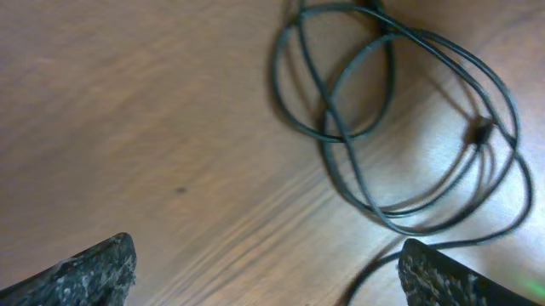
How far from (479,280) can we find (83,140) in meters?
0.225

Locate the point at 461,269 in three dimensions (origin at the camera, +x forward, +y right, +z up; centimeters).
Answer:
(7.0, 4.8, -3.0)

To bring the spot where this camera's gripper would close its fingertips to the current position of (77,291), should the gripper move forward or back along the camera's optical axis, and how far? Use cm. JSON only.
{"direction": "back", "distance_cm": 2.9}

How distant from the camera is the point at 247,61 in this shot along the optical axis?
217 mm

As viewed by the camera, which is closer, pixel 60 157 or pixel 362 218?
pixel 60 157

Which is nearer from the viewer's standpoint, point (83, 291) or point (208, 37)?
point (83, 291)

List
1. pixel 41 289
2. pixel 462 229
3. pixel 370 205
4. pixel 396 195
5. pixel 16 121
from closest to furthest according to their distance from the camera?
pixel 41 289
pixel 16 121
pixel 370 205
pixel 396 195
pixel 462 229

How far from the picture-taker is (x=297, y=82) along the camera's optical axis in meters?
0.228

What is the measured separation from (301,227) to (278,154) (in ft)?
0.217

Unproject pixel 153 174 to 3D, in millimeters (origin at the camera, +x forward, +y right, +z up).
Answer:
(205, -89, -16)

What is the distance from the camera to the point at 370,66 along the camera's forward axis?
0.801 ft

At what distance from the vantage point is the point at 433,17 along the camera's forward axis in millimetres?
258

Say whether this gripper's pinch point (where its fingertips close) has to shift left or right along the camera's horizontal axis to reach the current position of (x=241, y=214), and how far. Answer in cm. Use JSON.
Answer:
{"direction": "left", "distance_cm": 2.4}

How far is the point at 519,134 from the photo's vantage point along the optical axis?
26.6 cm

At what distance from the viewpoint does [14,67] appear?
18.0cm

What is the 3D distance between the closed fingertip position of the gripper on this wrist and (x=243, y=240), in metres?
0.136

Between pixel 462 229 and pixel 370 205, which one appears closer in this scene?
pixel 370 205

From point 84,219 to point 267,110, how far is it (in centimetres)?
15.6

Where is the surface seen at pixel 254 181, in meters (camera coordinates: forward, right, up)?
(0.224, -0.015, -0.023)

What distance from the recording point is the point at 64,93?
0.188 m

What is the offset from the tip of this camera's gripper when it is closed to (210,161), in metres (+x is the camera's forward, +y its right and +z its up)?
(0.119, -0.047, 0.027)

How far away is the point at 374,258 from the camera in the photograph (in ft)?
0.839

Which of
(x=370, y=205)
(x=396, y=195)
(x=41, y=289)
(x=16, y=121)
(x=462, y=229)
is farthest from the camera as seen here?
(x=462, y=229)

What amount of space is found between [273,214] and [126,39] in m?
0.172

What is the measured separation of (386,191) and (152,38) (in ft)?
0.764

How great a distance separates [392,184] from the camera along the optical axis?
0.840ft

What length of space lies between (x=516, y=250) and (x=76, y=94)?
0.444 m
